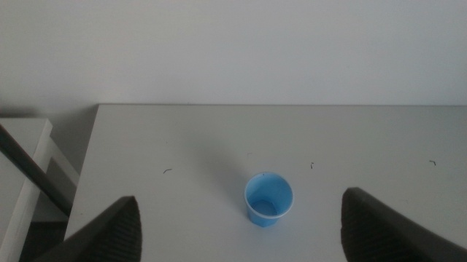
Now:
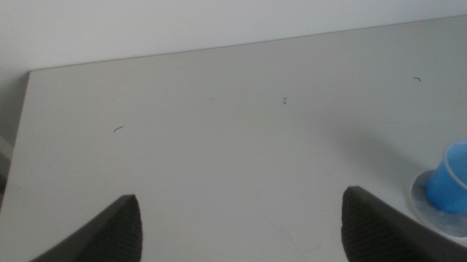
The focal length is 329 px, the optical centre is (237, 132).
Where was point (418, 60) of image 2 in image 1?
[437, 143]
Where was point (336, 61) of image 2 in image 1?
[362, 133]
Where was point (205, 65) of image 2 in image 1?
[246, 119]
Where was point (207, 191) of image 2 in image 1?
[236, 242]
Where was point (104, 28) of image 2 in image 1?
[167, 80]
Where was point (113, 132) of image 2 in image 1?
[163, 174]
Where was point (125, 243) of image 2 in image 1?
on the gripper
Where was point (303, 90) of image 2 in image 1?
[329, 158]
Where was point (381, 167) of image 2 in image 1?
hidden
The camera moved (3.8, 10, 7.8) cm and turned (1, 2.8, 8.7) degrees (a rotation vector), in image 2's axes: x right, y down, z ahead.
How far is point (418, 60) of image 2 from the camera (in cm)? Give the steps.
In image 1: (437, 143)
Lens distortion: small
Corrected for the turn = (437, 143) rotated by (-1, -2.8, -8.7) degrees = (415, 120)
Shift in y = 120 − 60 = 60 px
Pixels from centre = 120 − 132 = -12 px
Depth = (focal length × move down − pixels from centre × move ahead) ÷ shift = (329 × 10 − (-12) × 7.8) ÷ 60 = (3290 − (-93.6)) ÷ 60 = 3383.6 ÷ 60 = 56.4 cm
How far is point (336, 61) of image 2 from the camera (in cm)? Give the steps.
In image 1: (362, 133)
Lens distortion: small
Corrected for the turn = (362, 133) rotated by (-1, -2.8, -8.7) degrees = (343, 121)
Shift in y = 121 − 61 = 60 px
Pixels from centre = 121 − 132 = -11 px
Depth = (focal length × move down − pixels from centre × move ahead) ÷ shift = (329 × 10 − (-11) × 7.8) ÷ 60 = (3290 − (-85.8)) ÷ 60 = 3375.8 ÷ 60 = 56.3 cm
